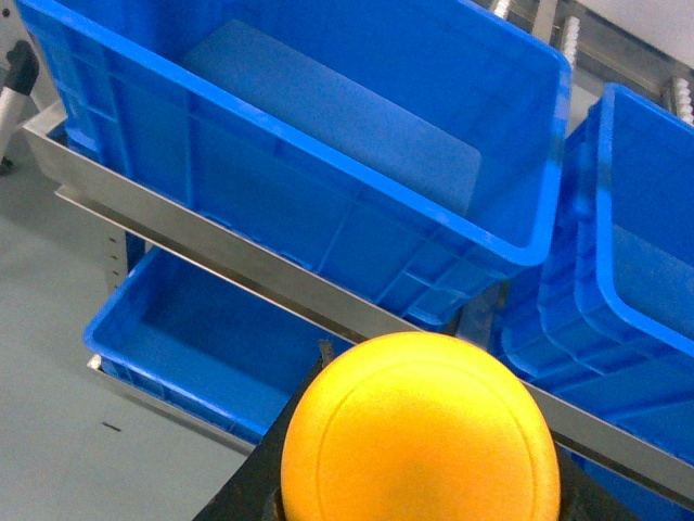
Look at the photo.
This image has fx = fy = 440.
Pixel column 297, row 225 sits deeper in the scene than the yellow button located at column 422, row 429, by 0.301m.
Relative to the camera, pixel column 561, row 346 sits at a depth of 0.365m.
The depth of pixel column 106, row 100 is 0.328m.
